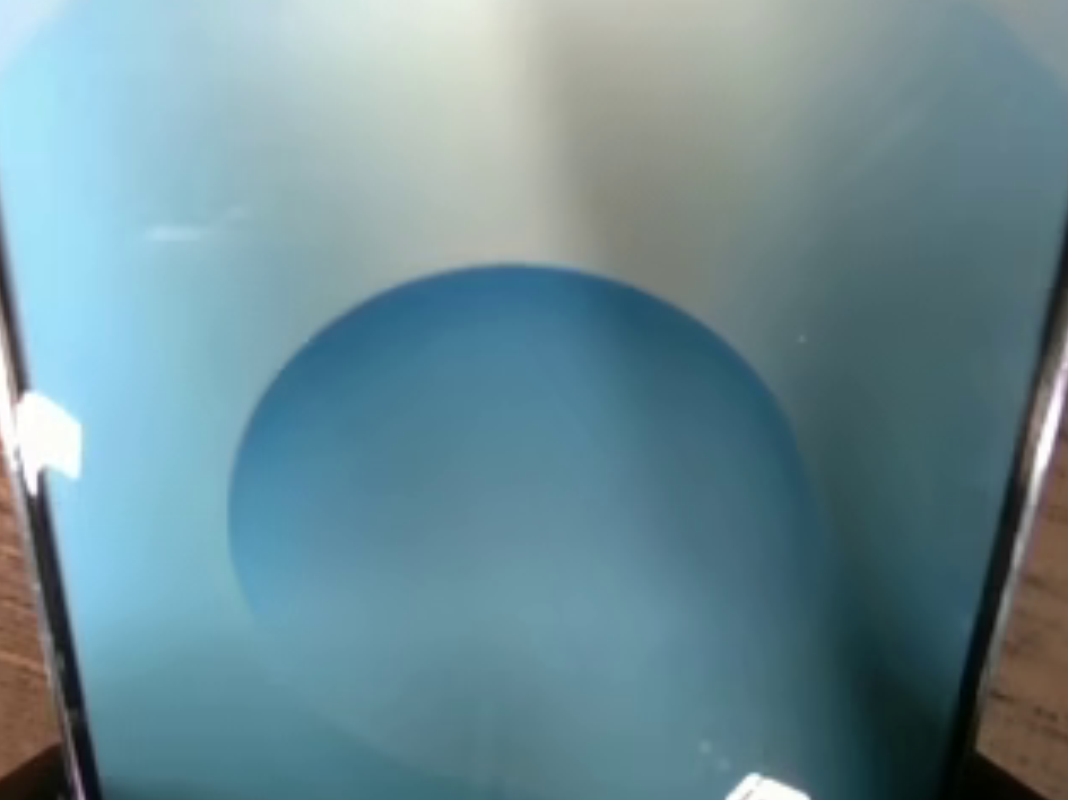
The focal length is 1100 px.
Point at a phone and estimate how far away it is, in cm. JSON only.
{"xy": [537, 133], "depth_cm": 6.8}
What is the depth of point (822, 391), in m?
0.074
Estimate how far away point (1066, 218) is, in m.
0.071
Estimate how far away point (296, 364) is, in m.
0.073
